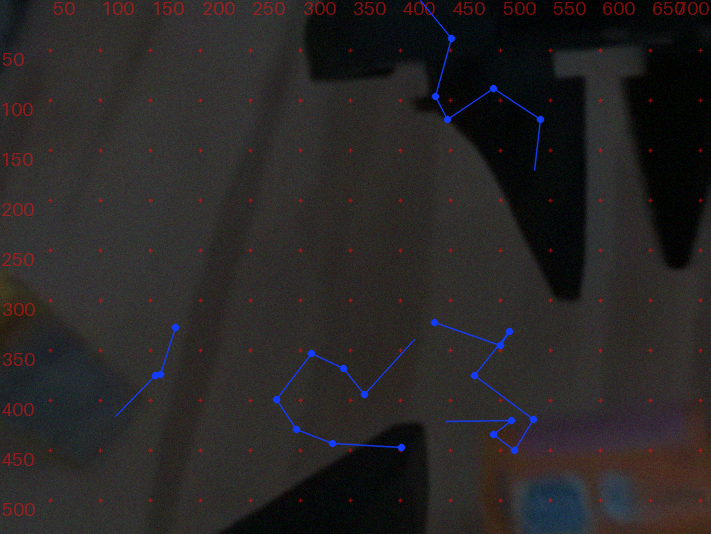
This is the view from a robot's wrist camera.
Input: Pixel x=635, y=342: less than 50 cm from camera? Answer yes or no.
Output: Yes
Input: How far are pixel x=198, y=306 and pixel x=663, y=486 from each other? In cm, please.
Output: 23.2
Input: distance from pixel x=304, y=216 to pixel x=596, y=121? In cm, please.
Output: 15.7
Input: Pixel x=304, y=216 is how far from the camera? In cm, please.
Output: 41.8
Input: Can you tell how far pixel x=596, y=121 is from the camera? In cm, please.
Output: 42.5
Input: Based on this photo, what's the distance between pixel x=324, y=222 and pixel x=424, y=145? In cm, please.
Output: 6.5
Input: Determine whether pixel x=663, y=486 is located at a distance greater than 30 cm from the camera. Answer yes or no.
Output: No
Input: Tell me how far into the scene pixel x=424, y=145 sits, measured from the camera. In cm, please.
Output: 43.0
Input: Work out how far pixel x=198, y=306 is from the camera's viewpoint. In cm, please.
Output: 40.3
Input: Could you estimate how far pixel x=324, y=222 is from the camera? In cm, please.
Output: 41.6
